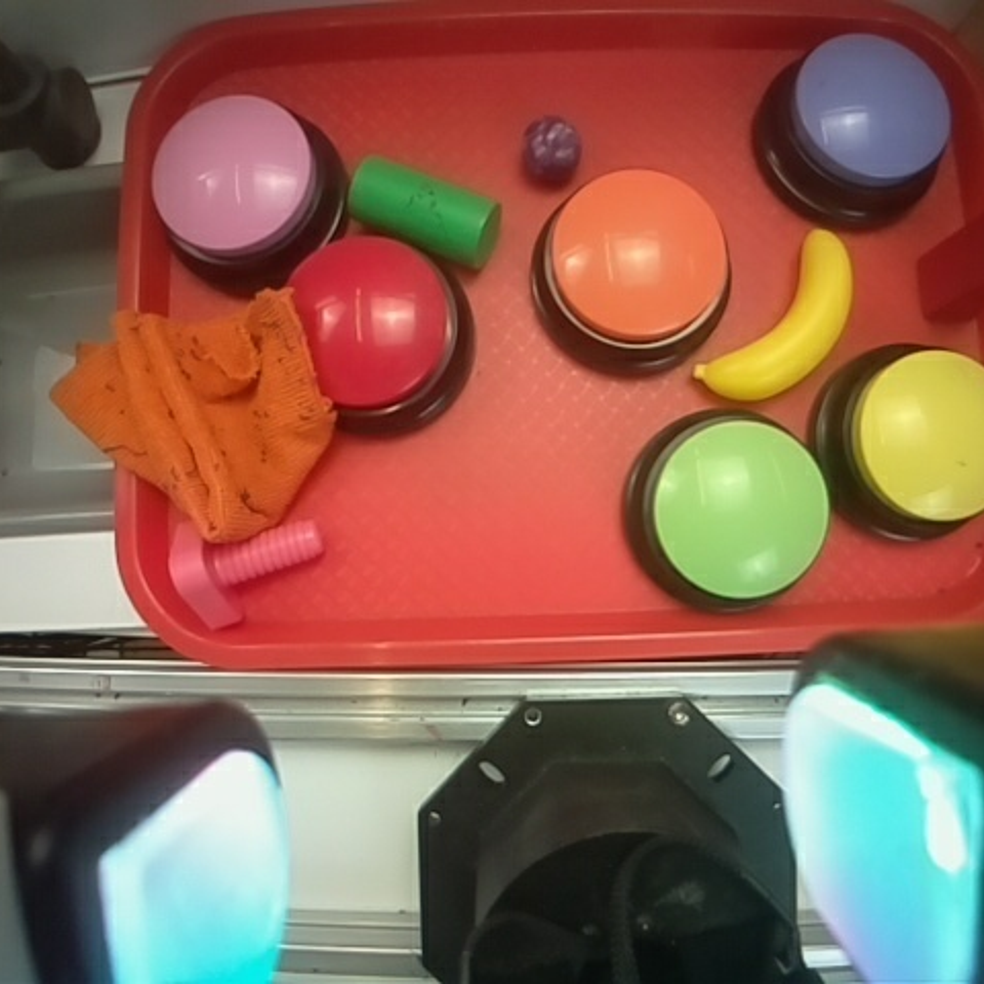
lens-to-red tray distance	30 centimetres
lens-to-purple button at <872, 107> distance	28 centimetres
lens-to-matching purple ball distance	29 centimetres
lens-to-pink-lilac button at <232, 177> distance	28 centimetres
